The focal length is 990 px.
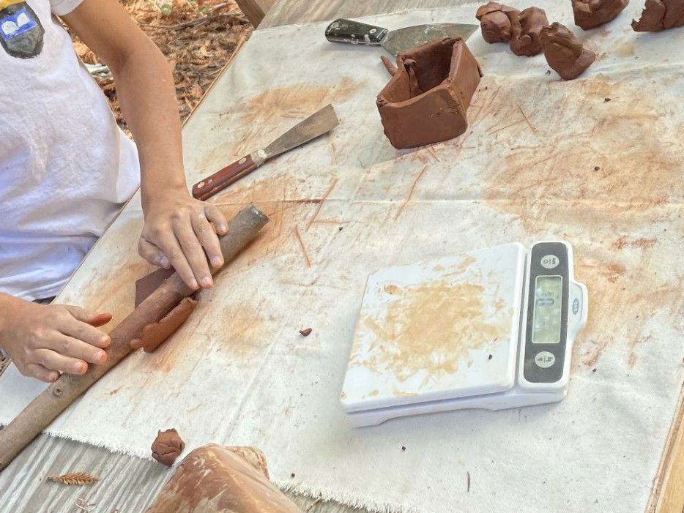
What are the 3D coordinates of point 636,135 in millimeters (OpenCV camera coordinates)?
(441, -182, 1474)

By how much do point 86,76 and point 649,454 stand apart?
1416 mm

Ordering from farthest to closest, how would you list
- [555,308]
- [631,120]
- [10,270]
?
[10,270], [631,120], [555,308]

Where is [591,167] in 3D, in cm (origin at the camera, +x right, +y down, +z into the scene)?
(37, -13, 147)

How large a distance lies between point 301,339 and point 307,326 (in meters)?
0.03

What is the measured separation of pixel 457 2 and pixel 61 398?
1091 mm

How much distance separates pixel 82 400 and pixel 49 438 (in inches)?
2.9

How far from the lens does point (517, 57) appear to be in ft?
5.79

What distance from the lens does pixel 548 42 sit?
1.64 metres

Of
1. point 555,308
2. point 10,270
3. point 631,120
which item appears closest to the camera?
point 555,308

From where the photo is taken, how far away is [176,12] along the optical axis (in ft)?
14.6

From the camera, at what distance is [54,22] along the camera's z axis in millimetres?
1973

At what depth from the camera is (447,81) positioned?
5.28 feet

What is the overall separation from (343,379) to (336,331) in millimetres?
101

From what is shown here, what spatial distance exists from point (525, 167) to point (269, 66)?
77 cm

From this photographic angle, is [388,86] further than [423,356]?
Yes

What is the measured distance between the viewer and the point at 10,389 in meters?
1.66

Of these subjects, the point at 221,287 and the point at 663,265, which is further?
the point at 221,287

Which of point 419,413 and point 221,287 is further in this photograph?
point 221,287

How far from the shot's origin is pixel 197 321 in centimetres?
157

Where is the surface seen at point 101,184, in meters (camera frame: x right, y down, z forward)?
(-0.49, -0.15, 2.01)

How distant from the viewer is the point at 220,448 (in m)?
1.13

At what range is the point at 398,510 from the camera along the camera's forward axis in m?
1.19
